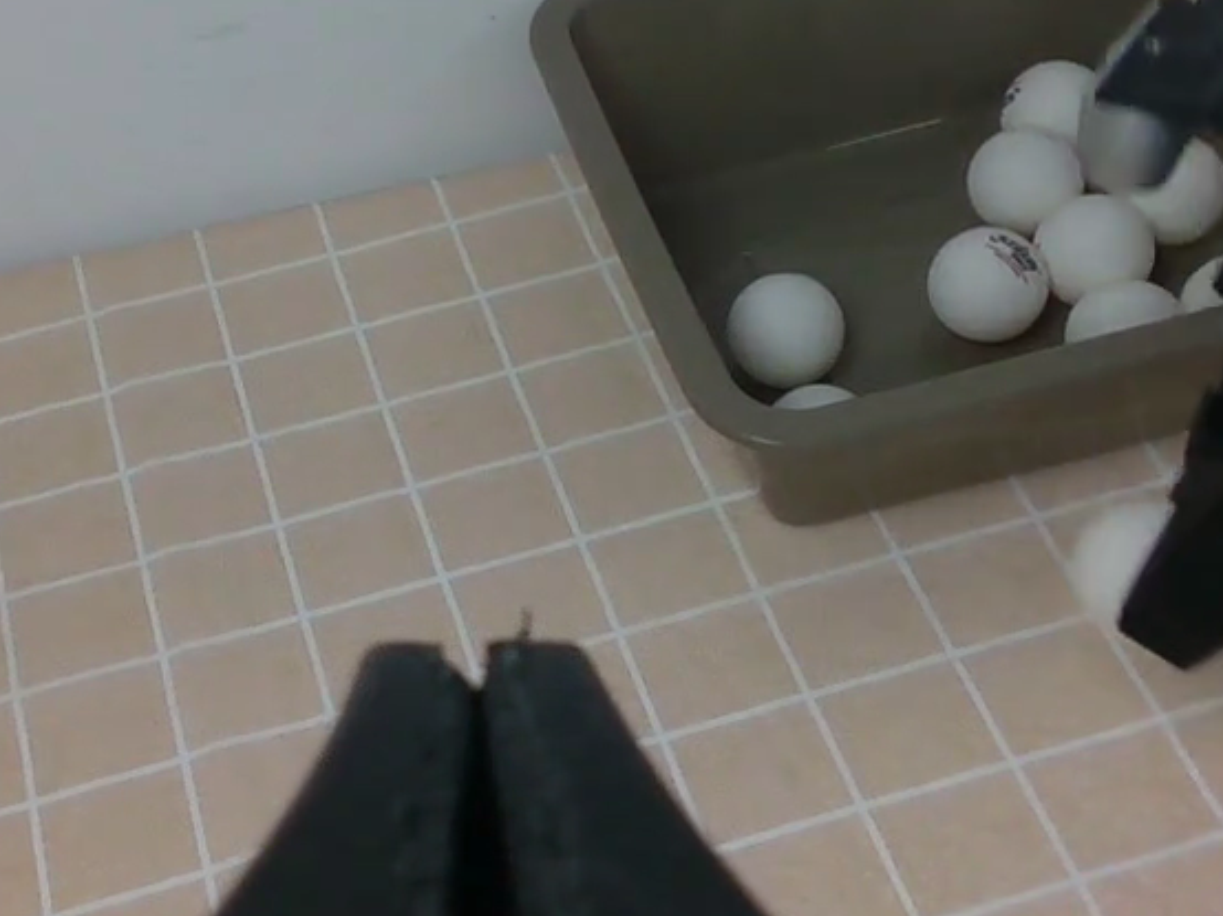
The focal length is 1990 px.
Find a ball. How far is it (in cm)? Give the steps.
Position in the image: (987, 285)
Edges: (928, 284), (1049, 284)
Apparent size = 1049 − 928 = 121 px
Actual size ≈ 4.1 cm
Distance from the camera = focal length × actual size ÷ apparent size = 1990 × 4.1 ÷ 121 = 67.4 cm
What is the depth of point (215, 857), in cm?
61.0
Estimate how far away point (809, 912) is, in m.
0.580
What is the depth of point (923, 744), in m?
0.613
